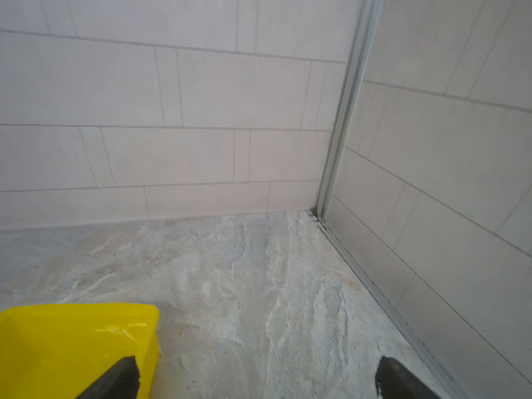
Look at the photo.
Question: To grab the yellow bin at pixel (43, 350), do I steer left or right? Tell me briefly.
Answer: Left for the yellow bin.

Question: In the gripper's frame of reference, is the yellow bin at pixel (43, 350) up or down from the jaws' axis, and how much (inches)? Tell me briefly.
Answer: Move the gripper 6.9in down.

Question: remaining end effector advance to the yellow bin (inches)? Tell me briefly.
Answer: Roughly 5.7in.

